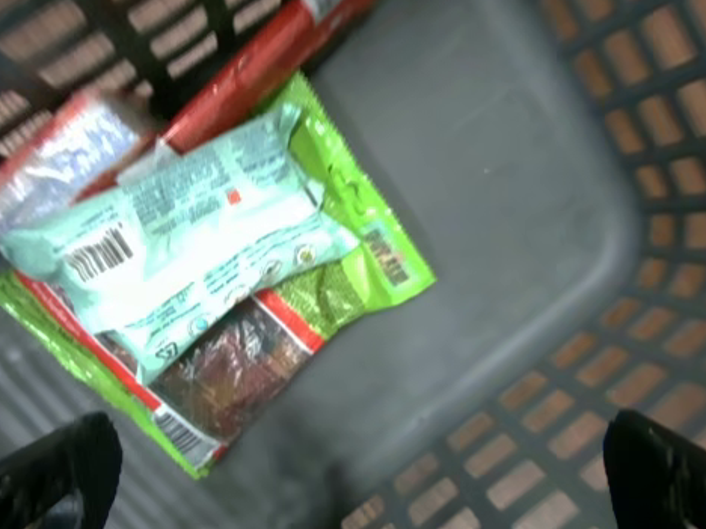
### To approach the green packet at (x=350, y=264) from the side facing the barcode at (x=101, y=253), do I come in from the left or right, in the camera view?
left

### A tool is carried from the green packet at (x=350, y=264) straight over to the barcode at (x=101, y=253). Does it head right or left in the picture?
left

